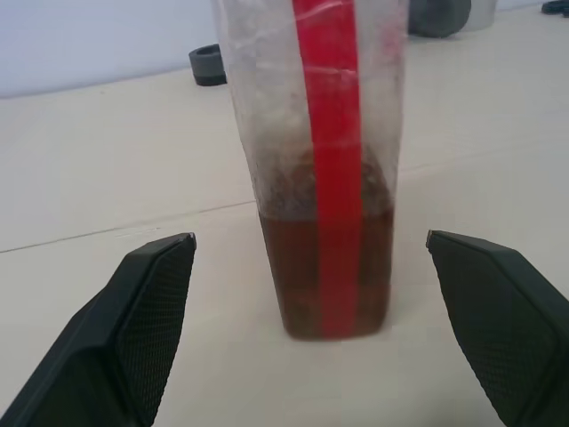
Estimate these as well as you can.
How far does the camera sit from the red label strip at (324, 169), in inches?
about 4.0 in

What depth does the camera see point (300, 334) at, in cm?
about 14.2 cm

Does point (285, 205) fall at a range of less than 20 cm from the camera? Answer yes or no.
yes

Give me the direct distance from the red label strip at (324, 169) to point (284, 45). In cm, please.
about 3.5 cm

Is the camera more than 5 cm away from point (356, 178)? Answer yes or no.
yes

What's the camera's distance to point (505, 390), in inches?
about 2.7 in

